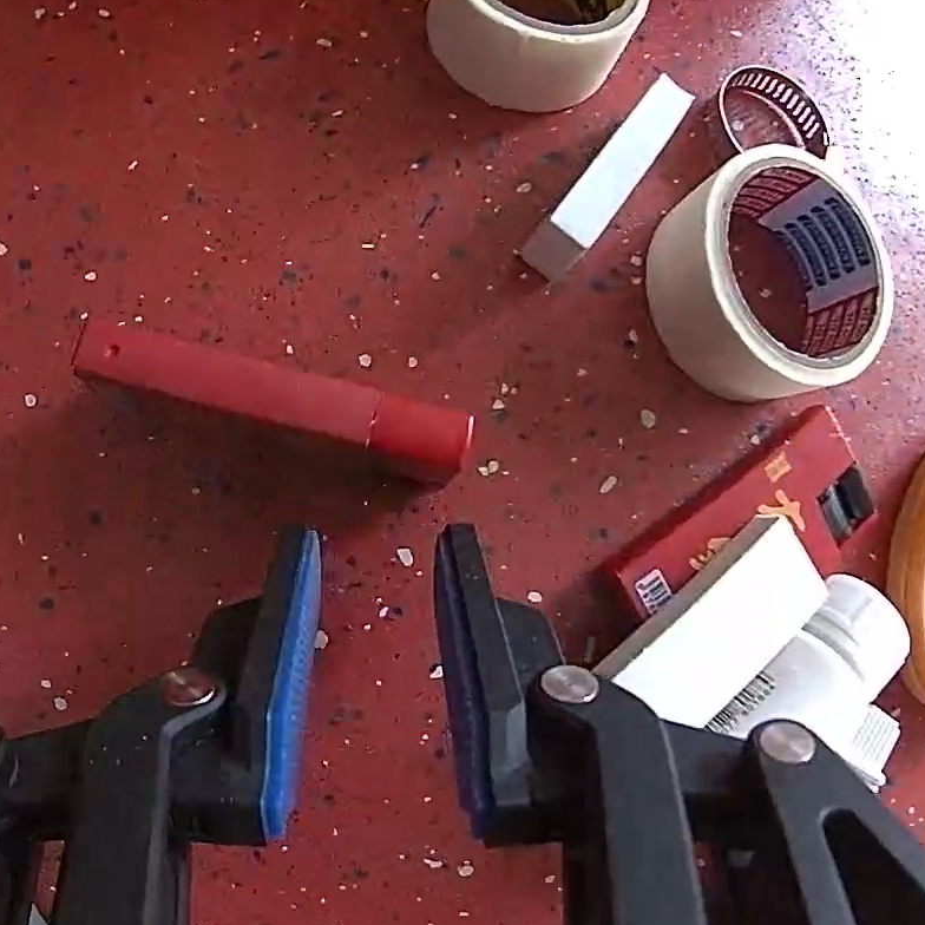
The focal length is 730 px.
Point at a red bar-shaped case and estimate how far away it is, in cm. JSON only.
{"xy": [271, 402], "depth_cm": 11.1}
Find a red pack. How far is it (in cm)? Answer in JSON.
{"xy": [745, 505], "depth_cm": 13.1}
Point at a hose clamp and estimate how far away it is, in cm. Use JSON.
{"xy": [773, 109], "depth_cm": 16.0}
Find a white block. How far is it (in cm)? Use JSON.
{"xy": [610, 182], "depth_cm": 13.1}
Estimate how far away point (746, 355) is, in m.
0.12
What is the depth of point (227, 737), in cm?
7.2
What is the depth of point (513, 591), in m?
0.14
